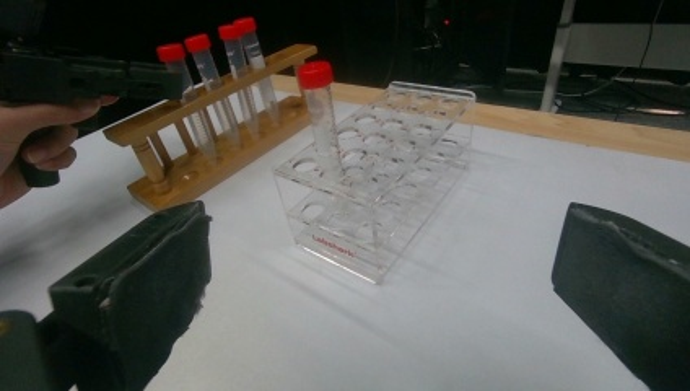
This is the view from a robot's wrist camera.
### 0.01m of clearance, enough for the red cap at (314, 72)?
No

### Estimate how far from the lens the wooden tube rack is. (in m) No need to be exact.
0.36m

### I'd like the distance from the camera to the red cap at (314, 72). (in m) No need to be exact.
0.21m

